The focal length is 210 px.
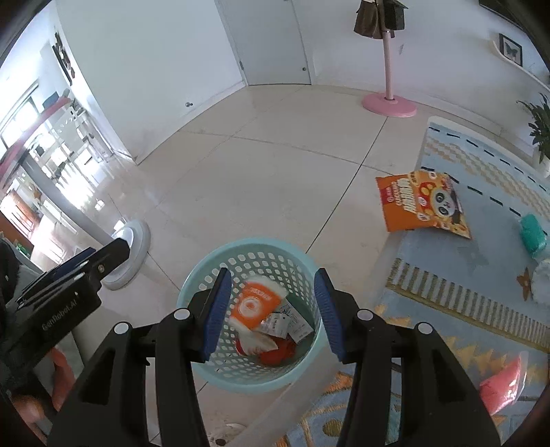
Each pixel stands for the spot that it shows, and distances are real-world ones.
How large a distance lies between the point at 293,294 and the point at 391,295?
0.362 metres

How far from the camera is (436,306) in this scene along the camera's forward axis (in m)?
0.131

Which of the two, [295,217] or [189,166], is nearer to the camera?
[295,217]

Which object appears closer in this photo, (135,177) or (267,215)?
(267,215)

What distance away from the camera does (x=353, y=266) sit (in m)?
0.565

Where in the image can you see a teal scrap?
(532, 233)

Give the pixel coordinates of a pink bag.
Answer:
[502,388]

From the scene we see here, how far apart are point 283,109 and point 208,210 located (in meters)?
0.892

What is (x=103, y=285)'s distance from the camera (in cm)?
75.8

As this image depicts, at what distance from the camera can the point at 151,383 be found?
45.3 cm

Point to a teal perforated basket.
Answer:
(206, 275)

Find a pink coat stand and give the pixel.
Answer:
[388,103]

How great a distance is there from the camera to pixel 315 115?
44.91 inches

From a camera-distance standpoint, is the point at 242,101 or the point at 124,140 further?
the point at 242,101

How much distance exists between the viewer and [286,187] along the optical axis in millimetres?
826

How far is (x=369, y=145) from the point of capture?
864mm

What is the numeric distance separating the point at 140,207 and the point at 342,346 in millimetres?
1283

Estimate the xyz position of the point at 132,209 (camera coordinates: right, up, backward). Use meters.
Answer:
(-0.851, 0.085, -1.065)

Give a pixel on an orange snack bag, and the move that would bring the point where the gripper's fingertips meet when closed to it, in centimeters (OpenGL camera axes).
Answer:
[421, 206], offset (14.7, 5.4, -4.8)

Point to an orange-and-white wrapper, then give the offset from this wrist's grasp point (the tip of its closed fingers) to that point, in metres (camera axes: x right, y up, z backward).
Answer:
(254, 304), offset (-0.046, -0.142, -0.314)

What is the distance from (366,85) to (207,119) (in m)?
1.288

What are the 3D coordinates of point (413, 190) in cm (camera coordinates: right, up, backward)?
(14.5, 3.4, -18.6)

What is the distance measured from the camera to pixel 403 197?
18.2 cm
